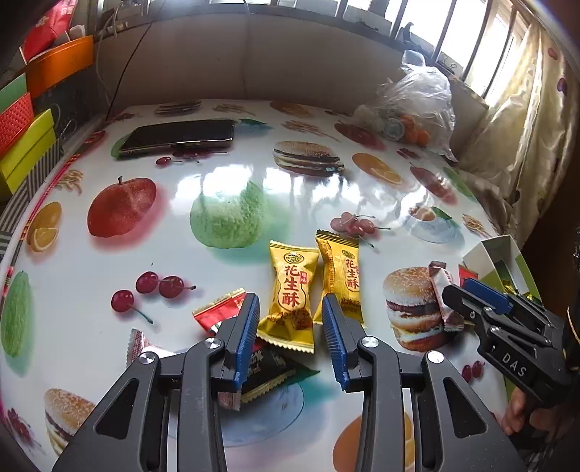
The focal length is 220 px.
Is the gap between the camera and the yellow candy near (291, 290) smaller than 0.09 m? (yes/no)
no
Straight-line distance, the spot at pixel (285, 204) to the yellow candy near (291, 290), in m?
Just about 0.098 m.
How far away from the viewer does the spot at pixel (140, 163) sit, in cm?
Depth: 21.4 cm.
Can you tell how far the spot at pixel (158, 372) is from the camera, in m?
Depth: 0.061 m.
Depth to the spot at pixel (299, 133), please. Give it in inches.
The depth is 12.3 in.
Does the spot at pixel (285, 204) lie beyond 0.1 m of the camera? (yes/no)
yes
